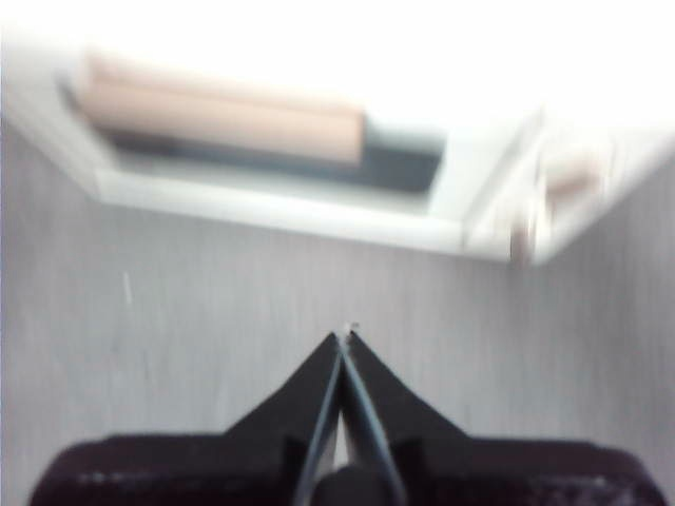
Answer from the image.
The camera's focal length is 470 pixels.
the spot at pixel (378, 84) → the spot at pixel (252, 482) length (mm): 202
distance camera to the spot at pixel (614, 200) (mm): 427
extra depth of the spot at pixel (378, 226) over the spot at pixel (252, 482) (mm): 328
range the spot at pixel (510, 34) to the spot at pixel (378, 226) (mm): 187
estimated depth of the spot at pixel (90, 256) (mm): 393
